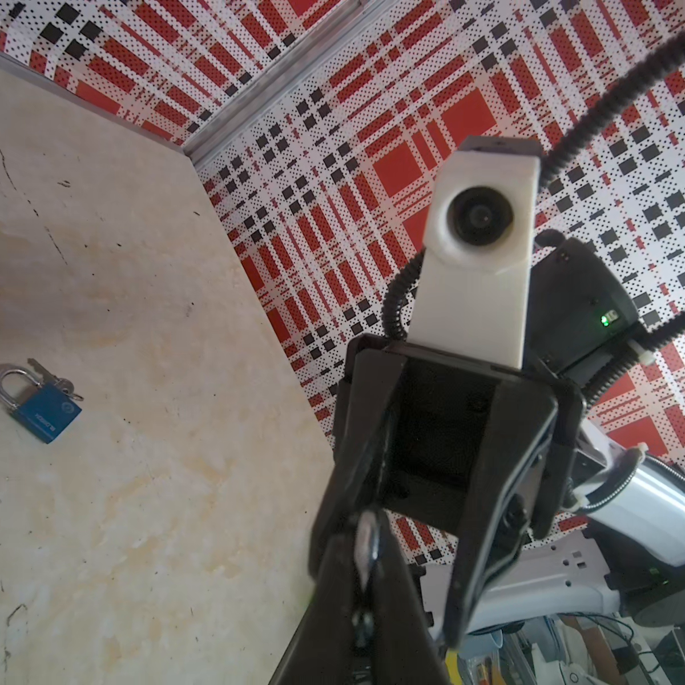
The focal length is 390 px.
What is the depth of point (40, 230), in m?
0.395
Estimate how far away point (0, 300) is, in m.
0.333
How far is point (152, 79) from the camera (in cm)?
61.9
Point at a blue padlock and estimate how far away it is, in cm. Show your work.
Position in the image: (47, 410)
Edge pixels: (15, 418), (51, 373)
Size in pixels = √((51 − 15)² + (418 − 373)²) = 58 px
Actual size ≈ 4.8 cm
Depth = focal length × actual size ÷ size in pixels = 390 × 4.8 ÷ 58 = 32.3 cm
